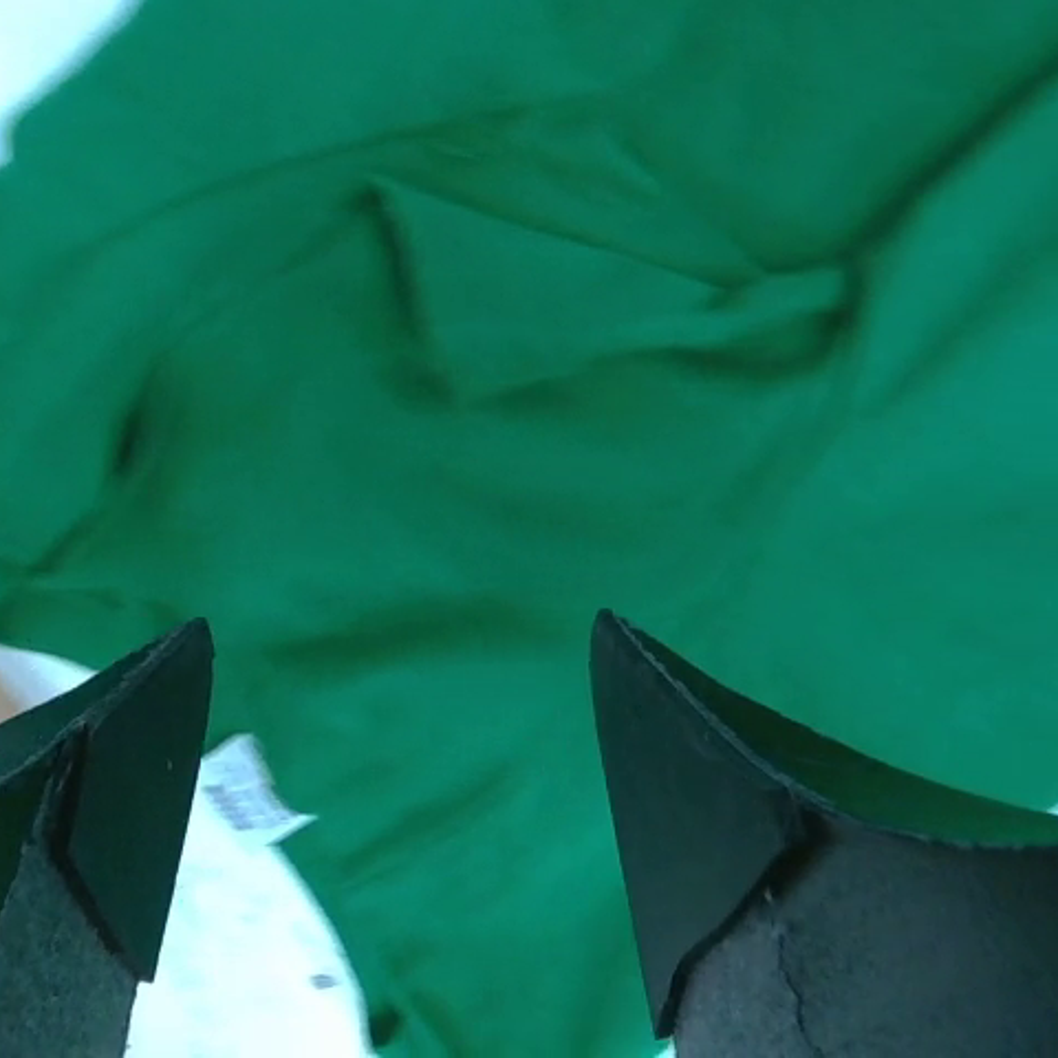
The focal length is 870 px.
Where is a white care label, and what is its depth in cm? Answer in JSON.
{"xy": [234, 781], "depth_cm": 24.9}
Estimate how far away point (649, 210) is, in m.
0.167
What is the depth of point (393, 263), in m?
0.186
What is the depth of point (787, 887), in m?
0.073
